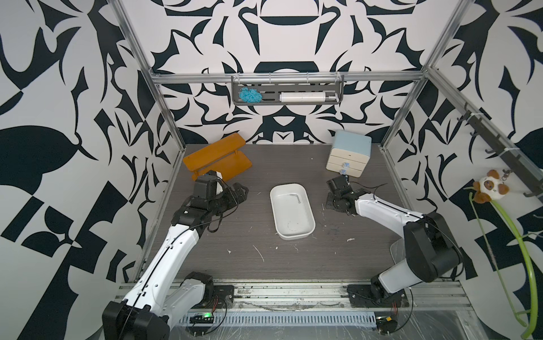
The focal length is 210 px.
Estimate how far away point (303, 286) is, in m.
0.78
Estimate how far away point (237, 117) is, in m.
1.13
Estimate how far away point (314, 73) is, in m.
0.94
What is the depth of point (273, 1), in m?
0.75
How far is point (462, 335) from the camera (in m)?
0.69
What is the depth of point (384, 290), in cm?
64.3
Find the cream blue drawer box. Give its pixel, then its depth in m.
(350, 150), 0.989 m
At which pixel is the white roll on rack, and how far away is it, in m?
(284, 97), 0.923 m
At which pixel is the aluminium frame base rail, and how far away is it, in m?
(277, 298), 0.758 m
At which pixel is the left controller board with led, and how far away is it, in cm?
(203, 318), 73.2 cm
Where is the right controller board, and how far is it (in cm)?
(385, 325), 71.7 cm
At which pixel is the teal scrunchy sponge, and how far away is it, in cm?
(248, 95), 92.3 cm
